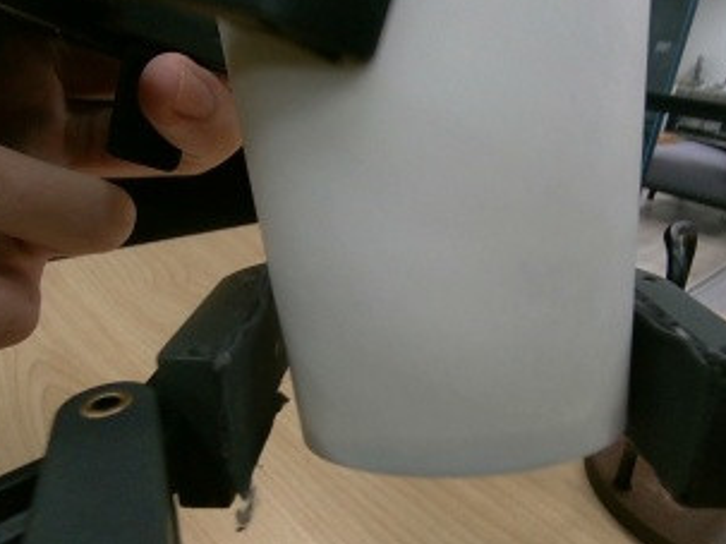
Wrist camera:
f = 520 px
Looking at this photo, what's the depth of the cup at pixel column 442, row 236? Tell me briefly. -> Estimated at 5.9 cm.
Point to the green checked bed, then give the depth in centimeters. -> I can't tell, because I don't see any green checked bed.
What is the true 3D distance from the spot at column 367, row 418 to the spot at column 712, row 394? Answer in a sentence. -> They're about 4.5 cm apart.
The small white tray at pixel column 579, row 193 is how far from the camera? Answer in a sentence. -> No small white tray in view, so I can't say.
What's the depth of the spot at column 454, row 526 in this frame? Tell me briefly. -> Estimated at 22.7 cm.
